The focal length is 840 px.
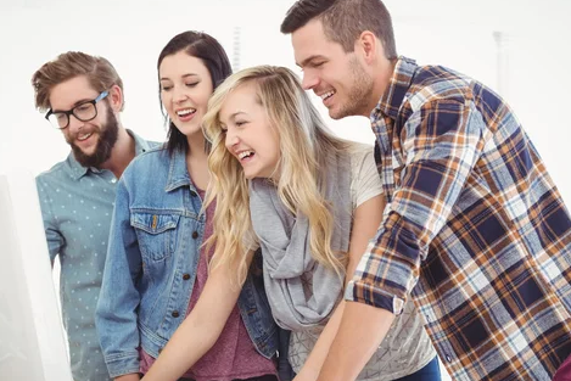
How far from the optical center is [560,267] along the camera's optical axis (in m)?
1.45

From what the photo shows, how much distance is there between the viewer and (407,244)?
4.25 ft

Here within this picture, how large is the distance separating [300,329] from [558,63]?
3.67 meters

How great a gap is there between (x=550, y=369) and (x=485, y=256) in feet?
0.72

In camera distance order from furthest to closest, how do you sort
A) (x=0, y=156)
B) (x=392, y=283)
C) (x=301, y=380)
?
1. (x=0, y=156)
2. (x=301, y=380)
3. (x=392, y=283)

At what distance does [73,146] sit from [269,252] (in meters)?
0.89

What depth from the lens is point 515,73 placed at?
4951mm

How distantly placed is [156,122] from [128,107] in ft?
0.55

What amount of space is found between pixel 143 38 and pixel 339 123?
117 cm

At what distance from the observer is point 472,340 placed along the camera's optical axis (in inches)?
56.1

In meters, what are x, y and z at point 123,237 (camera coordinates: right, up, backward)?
(-0.39, -0.11, -1.99)

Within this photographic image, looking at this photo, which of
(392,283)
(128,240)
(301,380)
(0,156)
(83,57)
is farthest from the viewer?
(0,156)

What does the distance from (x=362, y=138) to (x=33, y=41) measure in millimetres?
1862

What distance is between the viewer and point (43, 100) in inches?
96.4

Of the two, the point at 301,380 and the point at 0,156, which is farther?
the point at 0,156

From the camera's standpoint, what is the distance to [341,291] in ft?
5.69

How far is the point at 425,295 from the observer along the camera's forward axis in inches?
57.5

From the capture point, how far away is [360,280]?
4.24 feet

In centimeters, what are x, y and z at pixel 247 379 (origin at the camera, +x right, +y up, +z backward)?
(-8, -42, -185)

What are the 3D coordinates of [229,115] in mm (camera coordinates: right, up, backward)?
(-123, 166, -1836)

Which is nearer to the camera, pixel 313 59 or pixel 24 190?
pixel 24 190

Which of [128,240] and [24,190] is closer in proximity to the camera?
[24,190]

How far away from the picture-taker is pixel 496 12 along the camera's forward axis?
16.1 feet
